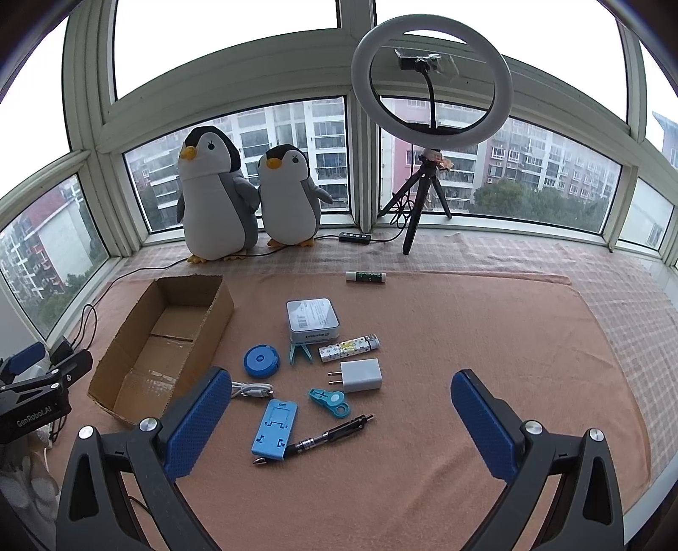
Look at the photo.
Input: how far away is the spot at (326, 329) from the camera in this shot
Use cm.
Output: 35.0 cm.
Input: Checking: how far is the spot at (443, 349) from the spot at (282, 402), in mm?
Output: My estimate is 229 mm.
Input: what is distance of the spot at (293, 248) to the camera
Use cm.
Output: 56.4 cm or so.
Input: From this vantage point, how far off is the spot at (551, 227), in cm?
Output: Maybe 59.7 cm.
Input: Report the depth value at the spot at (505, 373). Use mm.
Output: It's 304 mm away.
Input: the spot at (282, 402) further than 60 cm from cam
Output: no
